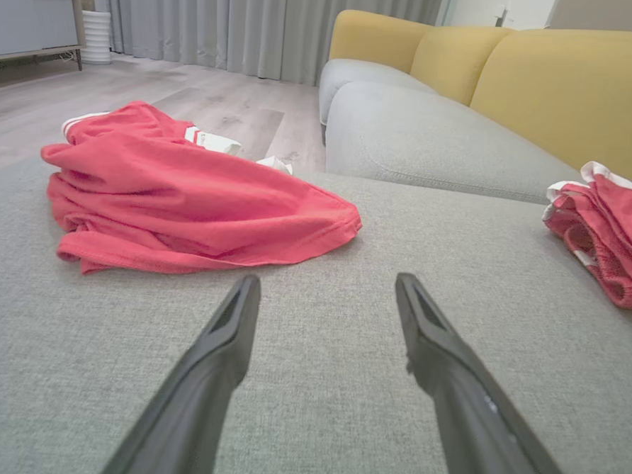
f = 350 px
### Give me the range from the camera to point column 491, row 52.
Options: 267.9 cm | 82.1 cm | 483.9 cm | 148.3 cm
148.3 cm

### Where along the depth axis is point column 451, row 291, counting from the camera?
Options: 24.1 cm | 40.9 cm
24.1 cm

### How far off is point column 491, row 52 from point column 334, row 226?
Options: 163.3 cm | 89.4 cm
163.3 cm

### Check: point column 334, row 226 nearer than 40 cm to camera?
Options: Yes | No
Yes

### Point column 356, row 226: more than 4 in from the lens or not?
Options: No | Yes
Yes

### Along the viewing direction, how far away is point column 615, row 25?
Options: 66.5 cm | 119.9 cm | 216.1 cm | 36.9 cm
119.9 cm

